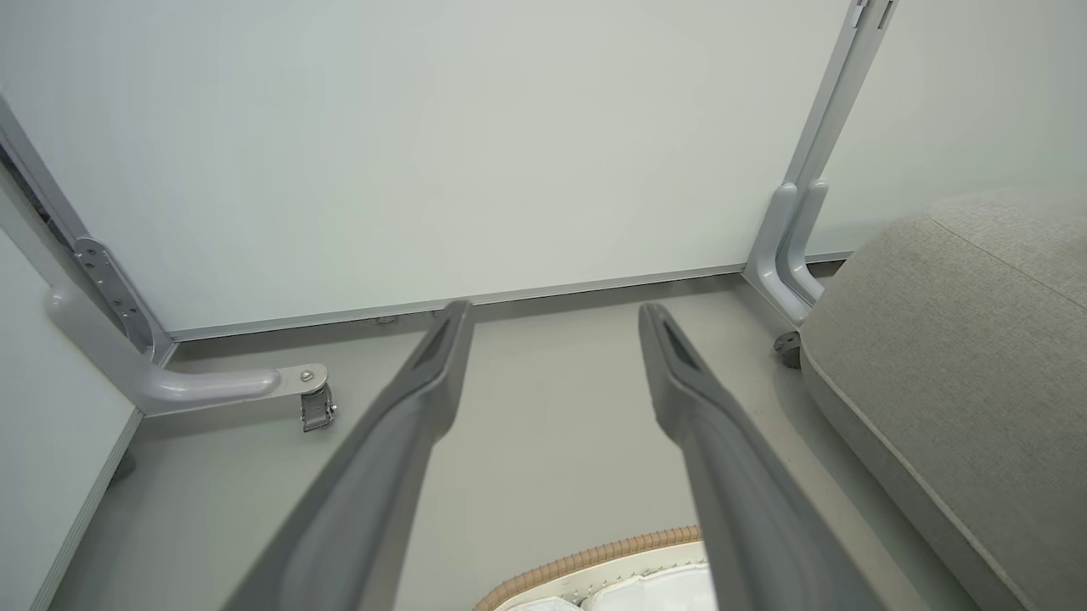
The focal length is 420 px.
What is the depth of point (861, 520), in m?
0.478
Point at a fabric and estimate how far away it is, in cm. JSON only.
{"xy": [945, 327], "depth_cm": 37.1}
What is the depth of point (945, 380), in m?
0.370
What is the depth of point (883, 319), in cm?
42.6
